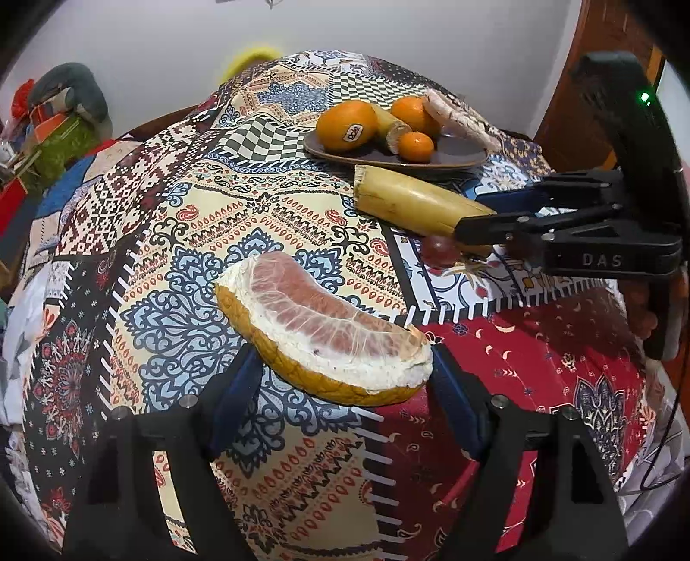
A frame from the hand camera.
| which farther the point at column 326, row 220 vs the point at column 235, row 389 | point at column 326, row 220 |
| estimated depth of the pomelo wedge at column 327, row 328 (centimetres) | 11.0 |
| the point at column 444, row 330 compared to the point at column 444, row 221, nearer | point at column 444, row 330 |
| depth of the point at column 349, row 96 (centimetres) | 37.3 |
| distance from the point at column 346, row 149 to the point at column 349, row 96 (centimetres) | 23.4 |
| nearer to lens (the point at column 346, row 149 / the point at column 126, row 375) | point at column 126, row 375 |
